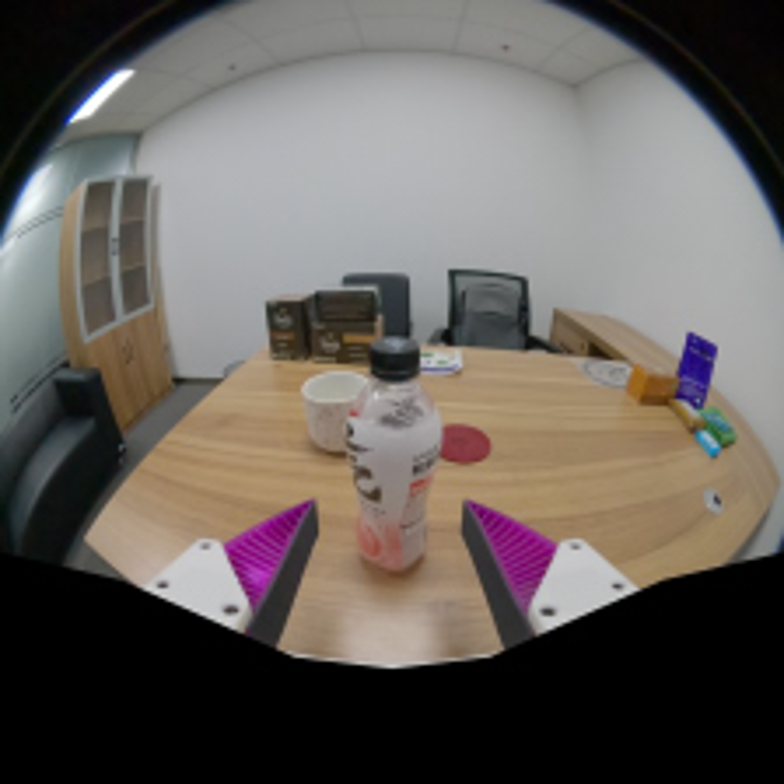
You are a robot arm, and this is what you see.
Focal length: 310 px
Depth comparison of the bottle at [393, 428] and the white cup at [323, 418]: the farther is the white cup.
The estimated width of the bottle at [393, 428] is 2.3 in.
